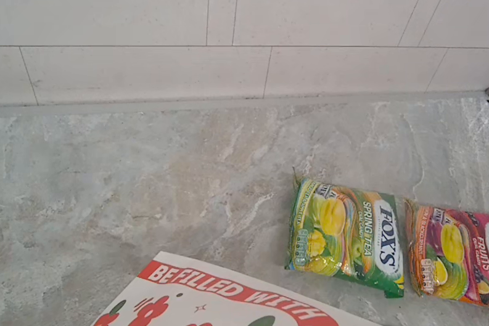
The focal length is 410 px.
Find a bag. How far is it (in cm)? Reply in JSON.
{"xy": [346, 233], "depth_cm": 48.8}
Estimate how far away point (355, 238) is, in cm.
48.9
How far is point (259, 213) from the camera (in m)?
0.525
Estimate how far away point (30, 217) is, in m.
0.469
